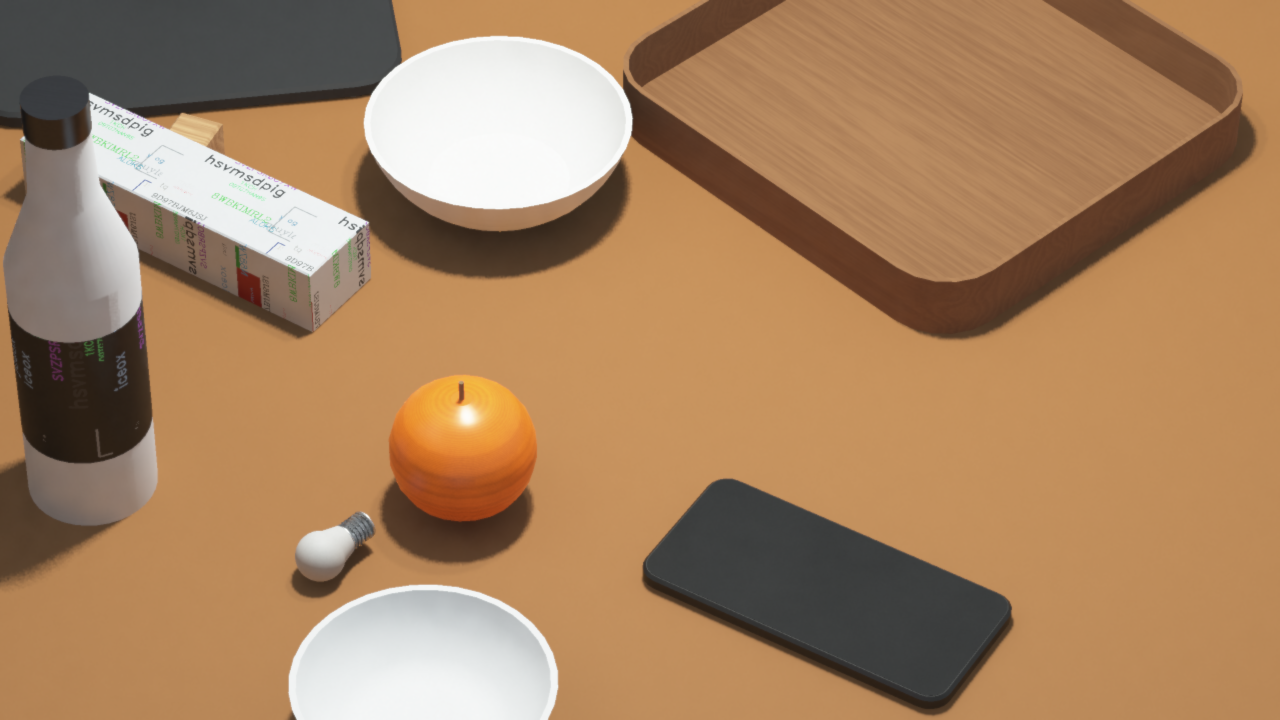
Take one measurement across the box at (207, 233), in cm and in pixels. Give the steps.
Physical size ≈ 5.9 cm
Endpoints: (189, 272), (240, 163)
Size in the image = sqrt((240 - 189)^2 + (272 - 163)^2) = 120 px
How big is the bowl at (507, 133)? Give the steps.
Physical size ≈ 13.1 cm
Endpoints: (365, 133), (630, 133)
Size in the image = 630 - 365 = 265 px
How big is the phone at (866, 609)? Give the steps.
Physical size ≈ 15.8 cm
Endpoints: (674, 525), (980, 659)
Size in the image = sqrt((980 - 674)^2 + (659 - 525)^2) = 334 px
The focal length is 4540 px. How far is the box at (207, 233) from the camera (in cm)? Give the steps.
Depth = focal length * physical size / size in the image = 4540 * 5.9 / 120 = 223.2 cm
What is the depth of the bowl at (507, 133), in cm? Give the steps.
Depth = focal length * physical size / size in the image = 4540 * 13.1 / 265 = 224.4 cm
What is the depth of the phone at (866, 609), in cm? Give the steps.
Depth = focal length * physical size / size in the image = 4540 * 15.8 / 334 = 214.8 cm
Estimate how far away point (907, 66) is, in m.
2.34
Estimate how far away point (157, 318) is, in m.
2.20
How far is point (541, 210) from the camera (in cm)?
220.2
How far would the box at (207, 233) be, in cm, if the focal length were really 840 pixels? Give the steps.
Depth = focal length * physical size / size in the image = 840 * 5.9 / 120 = 41.3 cm
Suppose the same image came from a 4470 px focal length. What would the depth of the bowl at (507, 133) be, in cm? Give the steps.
Depth = focal length * physical size / size in the image = 4470 * 13.1 / 265 = 221.0 cm
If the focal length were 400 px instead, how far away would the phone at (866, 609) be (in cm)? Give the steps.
Depth = focal length * physical size / size in the image = 400 * 15.8 / 334 = 18.9 cm
